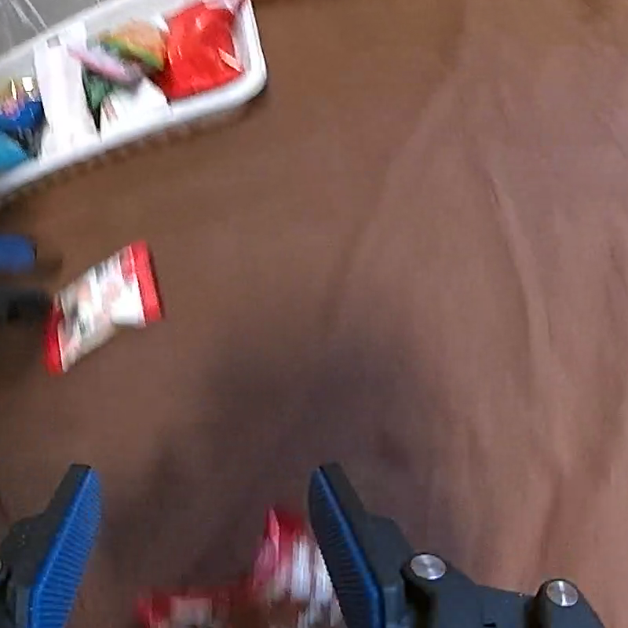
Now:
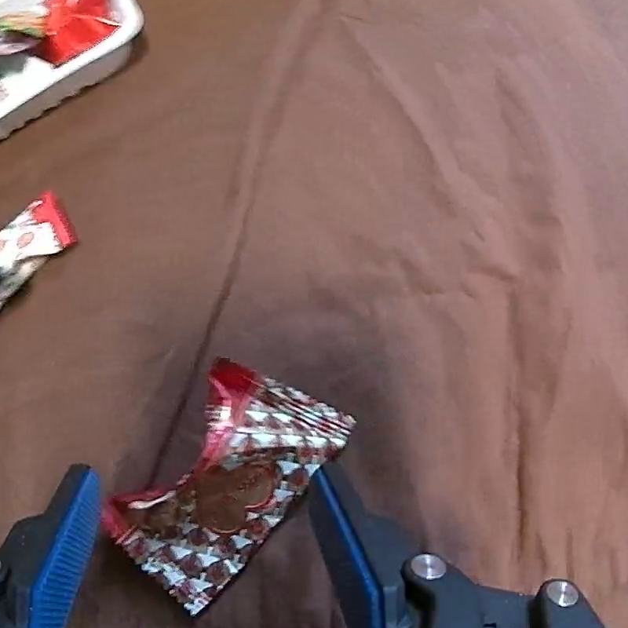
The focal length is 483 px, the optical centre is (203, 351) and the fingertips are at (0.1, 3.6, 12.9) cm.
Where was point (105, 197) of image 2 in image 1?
[199, 264]
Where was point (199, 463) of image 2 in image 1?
[239, 582]
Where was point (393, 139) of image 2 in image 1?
[495, 288]
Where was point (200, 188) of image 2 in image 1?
[297, 287]
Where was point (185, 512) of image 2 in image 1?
[215, 616]
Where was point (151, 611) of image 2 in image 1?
out of view
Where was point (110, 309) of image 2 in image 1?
[183, 394]
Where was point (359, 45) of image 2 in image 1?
[483, 160]
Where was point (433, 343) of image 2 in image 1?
[473, 516]
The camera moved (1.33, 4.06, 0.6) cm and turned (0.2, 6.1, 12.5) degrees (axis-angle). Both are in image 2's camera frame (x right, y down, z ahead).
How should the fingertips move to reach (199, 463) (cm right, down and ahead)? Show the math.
In image 1: (239, 582)
Lens distortion: too large to triangulate
Depth by eye: about 13.2 cm
Right of the camera = (x - centre x) * depth / focal length = (199 - 203) * 13.2 / 483 = -0.1 cm
Down from the camera = (y - centre y) * depth / focal length = (463 - 351) * 13.2 / 483 = 3.1 cm
Offset = (right, down, depth) - fingertips = (-0.1, 3.1, 13.2) - (0.1, 3.6, 12.9) = (-0.2, -0.5, 0.3) cm
Between the fingers? yes
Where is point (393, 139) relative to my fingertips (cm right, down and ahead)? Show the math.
In image 1: (495, 288)
Lens distortion: too large to triangulate
Depth by eye: about 17.9 cm
Right of the camera: about 8.1 cm
Down from the camera: about -9.0 cm
Offset = (right, down, depth) - fingertips = (8.1, -9.0, 17.9) - (0.1, 3.6, 12.9) = (8.0, -12.6, 5.0) cm
Between the fingers? no
